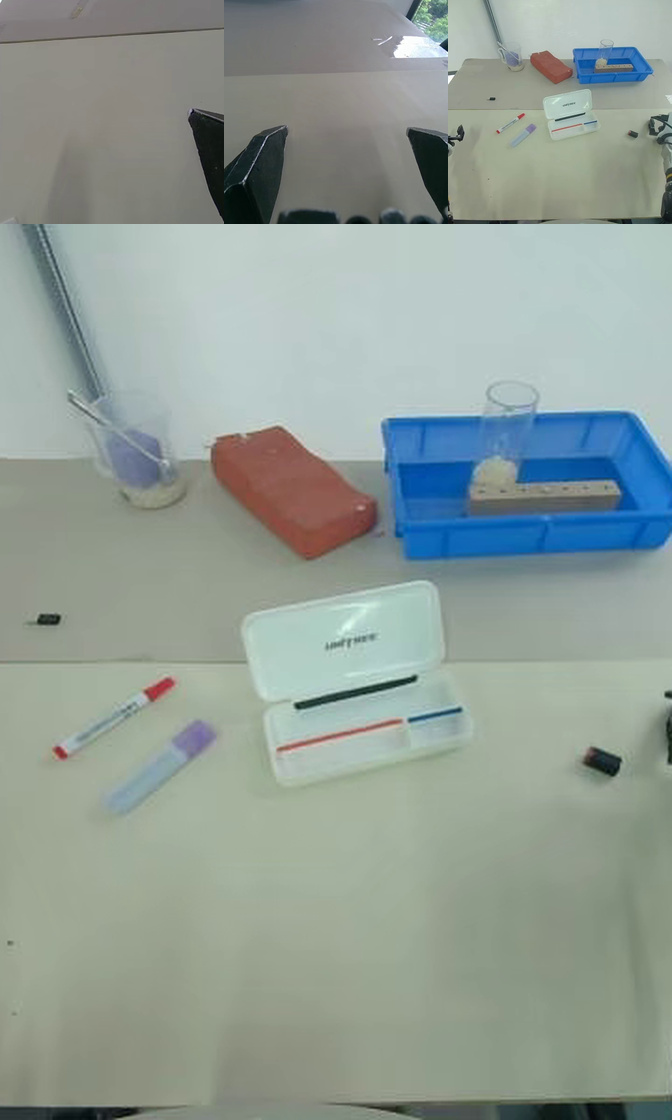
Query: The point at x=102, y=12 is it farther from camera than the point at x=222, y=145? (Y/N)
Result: Y
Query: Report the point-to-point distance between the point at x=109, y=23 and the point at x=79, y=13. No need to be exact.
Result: 0.04 m
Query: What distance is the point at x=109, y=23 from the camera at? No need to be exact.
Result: 0.26 m
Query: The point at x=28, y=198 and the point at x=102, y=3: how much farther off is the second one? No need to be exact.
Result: 0.13 m
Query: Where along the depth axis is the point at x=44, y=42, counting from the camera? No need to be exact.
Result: 0.26 m
